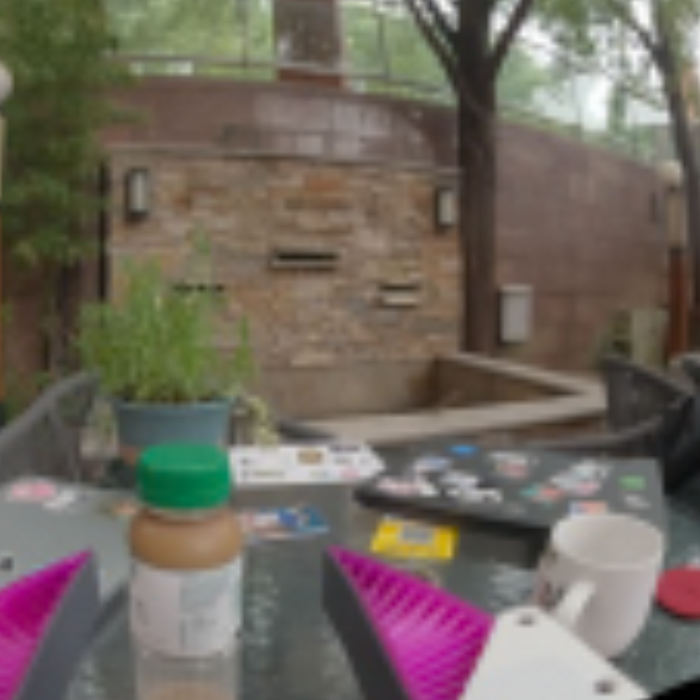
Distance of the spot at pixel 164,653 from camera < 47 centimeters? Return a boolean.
true

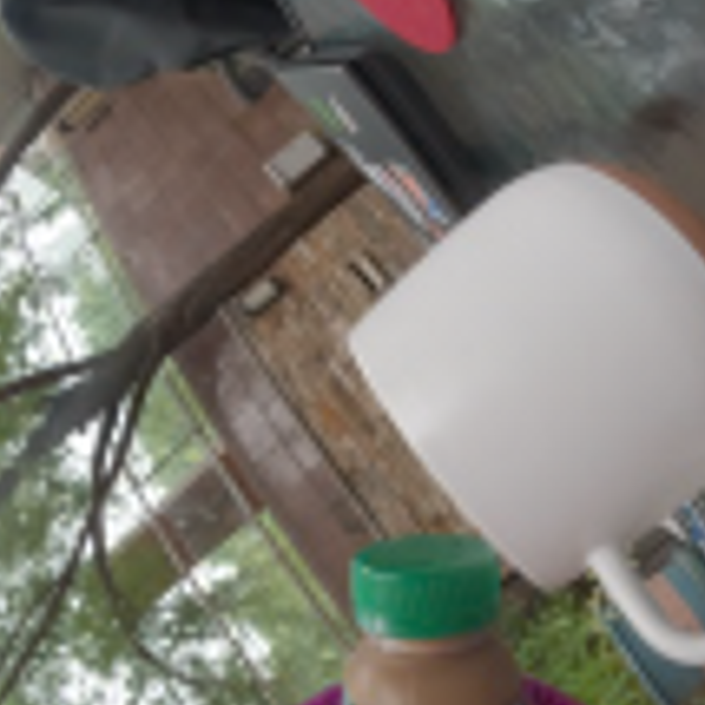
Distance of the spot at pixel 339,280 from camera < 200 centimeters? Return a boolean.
false

